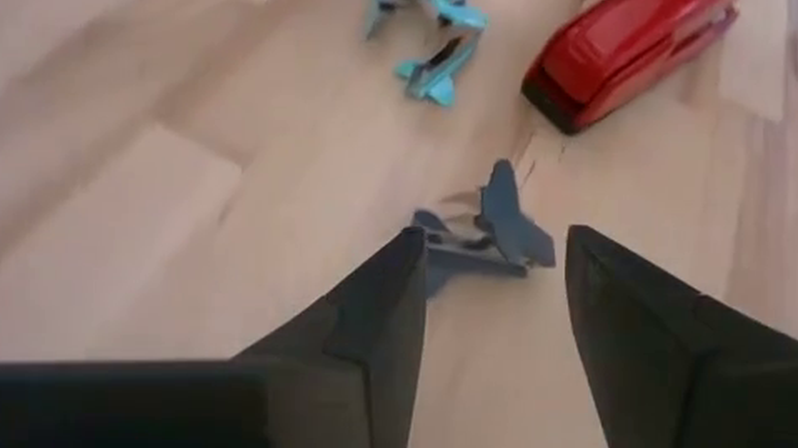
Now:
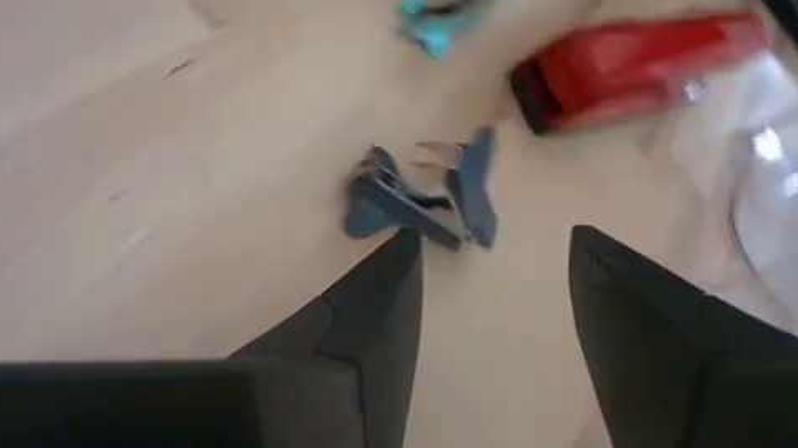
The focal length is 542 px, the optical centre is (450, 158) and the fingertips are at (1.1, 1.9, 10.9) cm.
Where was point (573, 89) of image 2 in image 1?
[582, 80]
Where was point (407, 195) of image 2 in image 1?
[459, 245]
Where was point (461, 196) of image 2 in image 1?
[495, 233]
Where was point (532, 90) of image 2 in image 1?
[547, 95]
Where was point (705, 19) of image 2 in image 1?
out of view
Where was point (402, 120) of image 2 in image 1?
[436, 173]
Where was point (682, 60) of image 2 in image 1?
[691, 2]
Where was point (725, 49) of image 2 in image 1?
out of view
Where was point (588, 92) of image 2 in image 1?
[598, 77]
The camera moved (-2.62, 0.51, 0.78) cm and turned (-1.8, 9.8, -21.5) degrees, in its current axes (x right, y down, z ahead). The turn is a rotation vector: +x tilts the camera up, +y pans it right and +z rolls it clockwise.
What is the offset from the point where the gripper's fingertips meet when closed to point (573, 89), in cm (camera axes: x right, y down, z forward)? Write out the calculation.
In image 1: (582, 80)
Lens distortion: small
Without the rotation = (582, 80) rotated by (1.8, -9.8, 21.5) degrees = (511, 101)
Shift in x = 511 - 573 = -62 px
Pixels from centre = 511 - 450 = 61 px
Depth = (focal length × move right - pixels from centre × move ahead) / shift = (542 × (-2.62) - 61 × 0.78) / (-62) = (-1420.04 - 47.58) / (-62) = -1467.62 / (-62) = 23.7 cm
Right of the camera = (x - centre x) × depth / focal length = (573 - 450) × 23.7 / 542 = 5.4 cm
Down from the camera = (y - centre y) × depth / focal length = (89 - 158) × 23.7 / 542 = -3.0 cm
From the fingertips = (right, down, depth) - fingertips = (5.4, -3.0, 23.7) - (1.1, 1.9, 10.9) = (4.3, -4.9, 12.8) cm
Between the fingers? no
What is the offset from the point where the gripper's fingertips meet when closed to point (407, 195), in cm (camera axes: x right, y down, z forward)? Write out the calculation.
In image 1: (459, 245)
Lens distortion: small
Without the rotation = (459, 245) rotated by (1.8, -9.8, 21.5) degrees = (338, 209)
Shift in x = 338 - 407 = -69 px
Pixels from centre = 338 - 450 = -112 px
Depth = (focal length × move right - pixels from centre × move ahead) / shift = (542 × (-2.62) - (-112) × 0.78) / (-69) = (-1420.04 - (-87.36)) / (-69) = -1332.68 / (-69) = 19.3 cm
Right of the camera = (x - centre x) × depth / focal length = (407 - 450) × 19.3 / 542 = -1.5 cm
Down from the camera = (y - centre y) × depth / focal length = (195 - 158) × 19.3 / 542 = 1.3 cm
From the fingertips = (right, down, depth) - fingertips = (-1.5, 1.3, 19.3) - (1.1, 1.9, 10.9) = (-2.6, -0.6, 8.4) cm
Between the fingers? no
